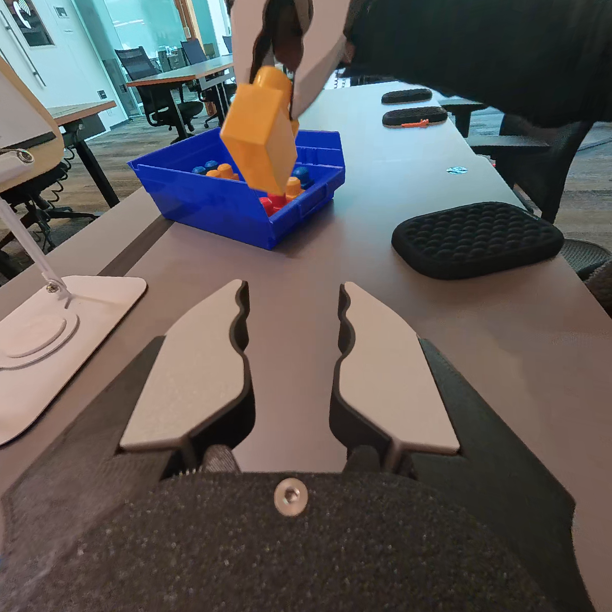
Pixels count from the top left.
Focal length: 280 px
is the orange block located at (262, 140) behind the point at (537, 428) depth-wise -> Nope.
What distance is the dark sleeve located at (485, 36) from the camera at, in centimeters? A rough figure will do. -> 26 cm.
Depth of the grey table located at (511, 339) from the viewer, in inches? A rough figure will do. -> 10 in.
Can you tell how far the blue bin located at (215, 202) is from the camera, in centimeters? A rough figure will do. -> 39 cm.
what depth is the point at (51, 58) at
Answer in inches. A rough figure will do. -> 156 in.
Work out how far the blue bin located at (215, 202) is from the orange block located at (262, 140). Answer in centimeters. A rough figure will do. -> 25 cm.
